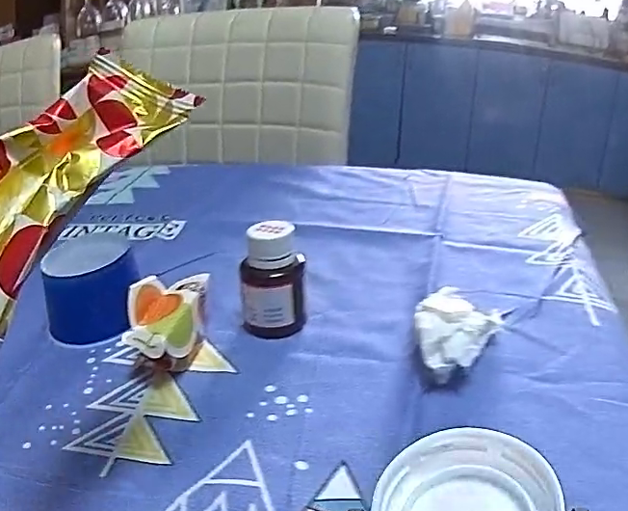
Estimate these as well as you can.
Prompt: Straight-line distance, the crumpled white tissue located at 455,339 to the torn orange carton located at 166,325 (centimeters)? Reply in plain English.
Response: About 17.3 centimeters, straight-line.

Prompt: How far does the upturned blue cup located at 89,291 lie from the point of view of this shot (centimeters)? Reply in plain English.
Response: The depth is 39.4 centimeters.

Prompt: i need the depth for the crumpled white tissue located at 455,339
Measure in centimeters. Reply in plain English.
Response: I'd estimate 32.9 centimeters.

